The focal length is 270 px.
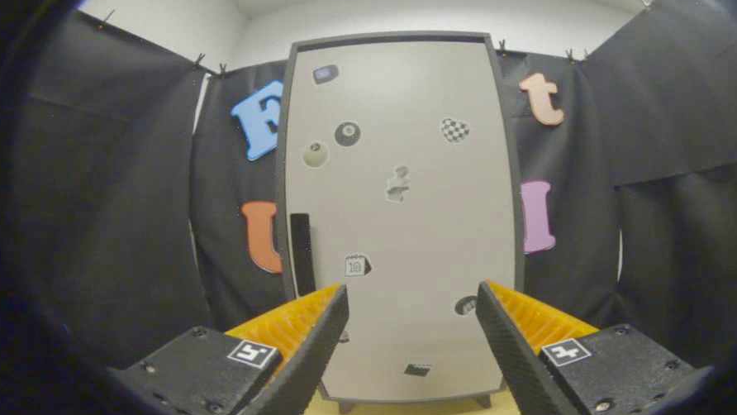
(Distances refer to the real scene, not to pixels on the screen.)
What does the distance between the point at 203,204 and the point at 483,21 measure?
1.767 m

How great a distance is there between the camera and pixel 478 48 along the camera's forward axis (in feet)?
1.256

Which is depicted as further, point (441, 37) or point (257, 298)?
point (257, 298)

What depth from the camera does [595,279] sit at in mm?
754

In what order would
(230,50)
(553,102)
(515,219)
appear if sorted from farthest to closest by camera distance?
(230,50), (553,102), (515,219)

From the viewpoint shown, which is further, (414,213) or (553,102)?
(553,102)

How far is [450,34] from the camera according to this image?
382 mm

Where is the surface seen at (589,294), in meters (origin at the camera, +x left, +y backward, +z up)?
(-0.891, -0.761, -0.464)

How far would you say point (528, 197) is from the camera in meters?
0.852

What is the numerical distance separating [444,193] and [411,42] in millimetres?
330

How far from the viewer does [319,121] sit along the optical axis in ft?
1.378

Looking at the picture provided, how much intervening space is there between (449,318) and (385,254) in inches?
6.81

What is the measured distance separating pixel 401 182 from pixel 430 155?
65mm

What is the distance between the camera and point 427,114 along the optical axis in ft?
1.313

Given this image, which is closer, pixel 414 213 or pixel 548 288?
pixel 414 213

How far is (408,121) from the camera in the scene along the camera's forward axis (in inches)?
15.92

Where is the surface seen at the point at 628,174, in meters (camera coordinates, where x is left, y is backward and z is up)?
(-0.920, -0.596, 0.105)

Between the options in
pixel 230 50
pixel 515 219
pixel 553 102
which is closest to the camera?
pixel 515 219

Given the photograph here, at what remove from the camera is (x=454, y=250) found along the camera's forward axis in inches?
15.73

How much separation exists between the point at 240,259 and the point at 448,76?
103.5 cm

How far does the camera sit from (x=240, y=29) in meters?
1.359

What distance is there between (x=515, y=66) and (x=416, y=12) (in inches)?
28.83

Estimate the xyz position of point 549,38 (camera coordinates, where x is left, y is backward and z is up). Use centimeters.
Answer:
(-96.3, -89.4, 104.6)
